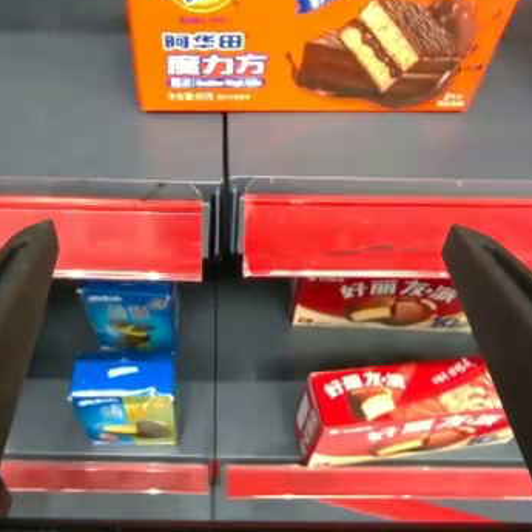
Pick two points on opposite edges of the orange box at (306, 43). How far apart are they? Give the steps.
True size ≈ 17.5 cm
Opposite edges: (133, 43), (495, 43)
Size in the image = 495 - 133 = 362 px
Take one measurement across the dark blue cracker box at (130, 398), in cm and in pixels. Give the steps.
True size ≈ 9.8 cm
Opposite edges: (70, 400), (173, 398)
Size in the image = sqrt((173 - 70)^2 + (400 - 398)^2) = 103 px
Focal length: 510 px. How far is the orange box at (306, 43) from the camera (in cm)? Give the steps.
Distance from the camera = focal length * true size / size in the image = 510 * 17.5 / 362 = 24.7 cm
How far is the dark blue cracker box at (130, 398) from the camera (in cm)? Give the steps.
Distance from the camera = focal length * true size / size in the image = 510 * 9.8 / 103 = 48.5 cm
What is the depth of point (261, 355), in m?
0.650
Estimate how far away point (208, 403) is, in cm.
61.3
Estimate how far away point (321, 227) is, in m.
0.242
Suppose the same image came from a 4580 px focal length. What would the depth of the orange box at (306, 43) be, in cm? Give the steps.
Distance from the camera = focal length * true size / size in the image = 4580 * 17.5 / 362 = 221.4 cm
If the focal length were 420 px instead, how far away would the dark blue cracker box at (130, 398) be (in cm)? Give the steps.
Distance from the camera = focal length * true size / size in the image = 420 * 9.8 / 103 = 40.0 cm
